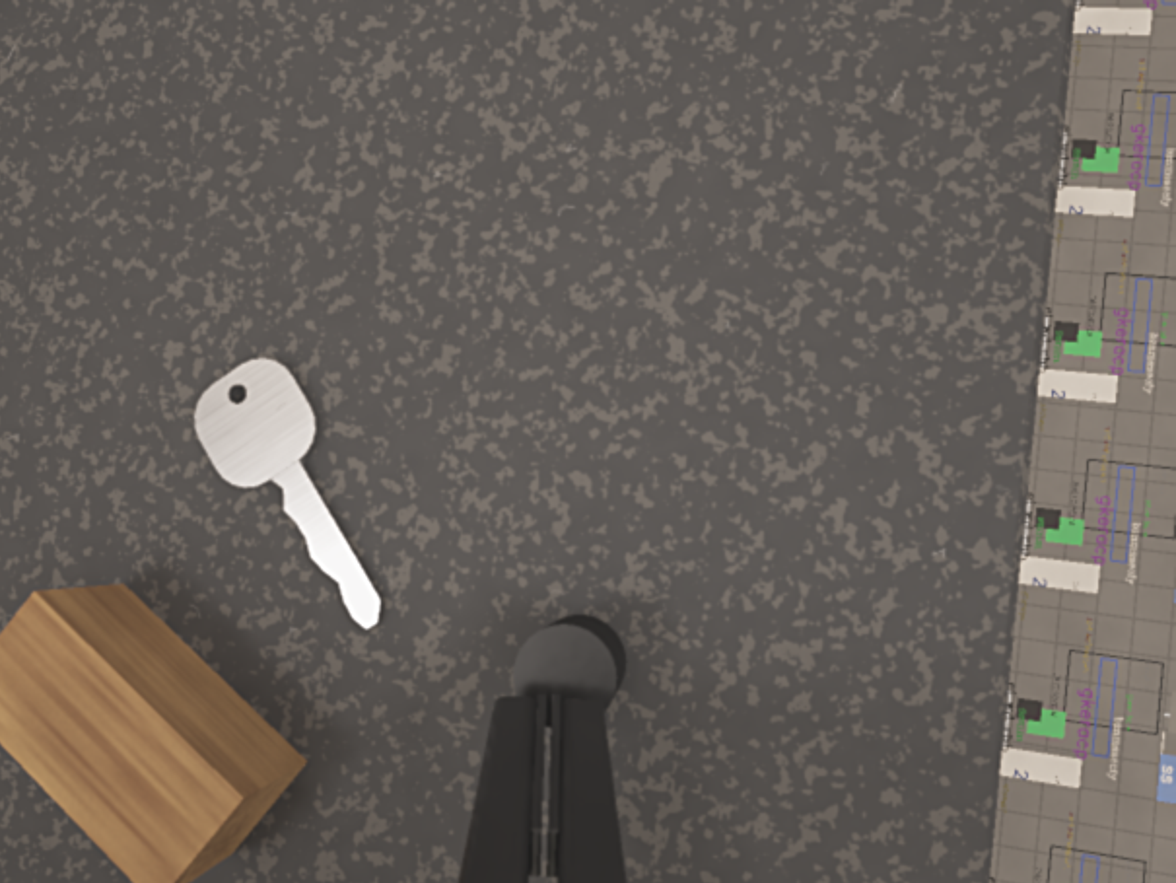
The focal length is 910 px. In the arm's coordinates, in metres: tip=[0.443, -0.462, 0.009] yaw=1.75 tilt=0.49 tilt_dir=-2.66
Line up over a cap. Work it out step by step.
Cap: pixel (572, 662)
Going straight down, the gripper lands at: (551, 710)
Gap right in the picture ≈ 0.004 m
Gap up in the picture ≈ 0.008 m
Picture right, in the arm's axes = (cos(yaw), sin(yaw)) = (cos(1.75), sin(1.75)) = (-0.178, 0.984)
Picture up, in the arm's axes = (-sin(yaw), cos(yaw)) = (-0.984, -0.178)
Move = gap right × picture right + gap up × picture up = 0.004 × (-0.178, 0.984) + 0.008 × (-0.984, -0.178) = (-0.009, 0.003) m
Goal = tip + move = (0.443, -0.462) + (-0.009, 0.003) = (0.434, -0.459) m
Length of the move = √((-0.009)² + 0.003²) = 0.009 m
Already lined up (within 0.02 m)? 0.009 < 0.02, so yes
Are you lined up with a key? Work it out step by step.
Key: pixel (278, 454)
Going straight down, the gripper lands at: (551, 710)
Gap right in the picture ≈ -0.055 m
Gap up in the picture ≈ 0.042 m
Picture right, in the arm's axes = (cos(yaw), sin(yaw)) = (cos(1.75), sin(1.75)) = (-0.178, 0.984)
Picture up, in the arm's axes = (-sin(yaw), cos(yaw)) = (-0.984, -0.178)
Move = gap right × picture right + gap up × picture up = -0.055 × (-0.178, 0.984) + 0.042 × (-0.984, -0.178) = (-0.032, -0.062) m
Goal = tip + move = (0.443, -0.462) + (-0.032, -0.062) = (0.411, -0.524) m
Length of the move = √((-0.032)² + (-0.062)²) = 0.070 m
Lined up (within 0.02 m)? 0.070 ≥ 0.02, so no
